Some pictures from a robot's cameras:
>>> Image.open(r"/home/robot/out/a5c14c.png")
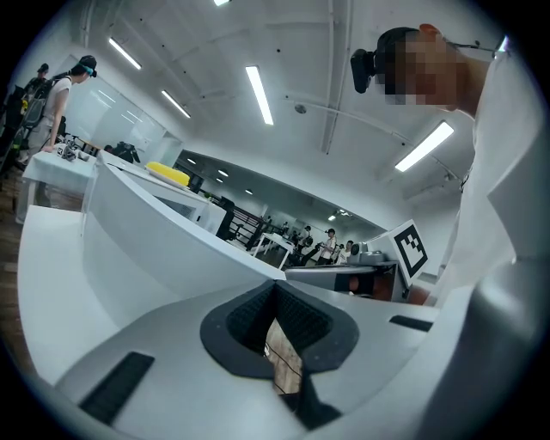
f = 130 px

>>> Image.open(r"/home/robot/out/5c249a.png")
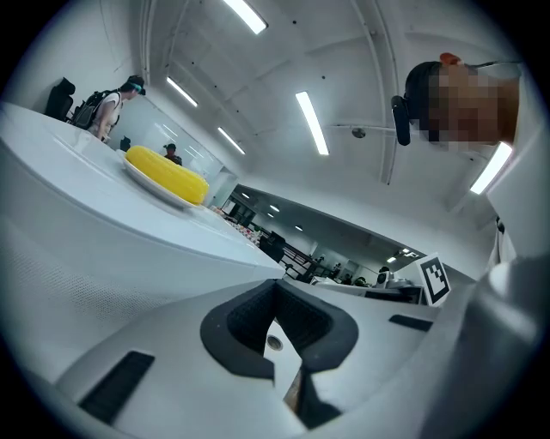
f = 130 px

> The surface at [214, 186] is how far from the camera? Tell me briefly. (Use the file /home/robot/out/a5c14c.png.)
Maybe 4.95 m.
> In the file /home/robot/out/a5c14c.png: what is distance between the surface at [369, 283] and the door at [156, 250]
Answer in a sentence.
I get 0.26 m.
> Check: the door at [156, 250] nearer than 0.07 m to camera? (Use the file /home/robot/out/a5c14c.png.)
nope
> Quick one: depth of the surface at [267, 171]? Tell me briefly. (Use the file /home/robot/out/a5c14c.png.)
About 3.45 m from the camera.
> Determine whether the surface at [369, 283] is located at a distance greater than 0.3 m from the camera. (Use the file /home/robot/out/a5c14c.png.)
nope
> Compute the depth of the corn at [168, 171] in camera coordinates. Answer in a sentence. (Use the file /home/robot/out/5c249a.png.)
It's 0.15 m away.
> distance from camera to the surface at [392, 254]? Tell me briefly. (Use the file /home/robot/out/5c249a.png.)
3.01 m, roughly.
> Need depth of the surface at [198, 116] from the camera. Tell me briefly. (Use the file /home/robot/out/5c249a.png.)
Looks like 3.43 m.
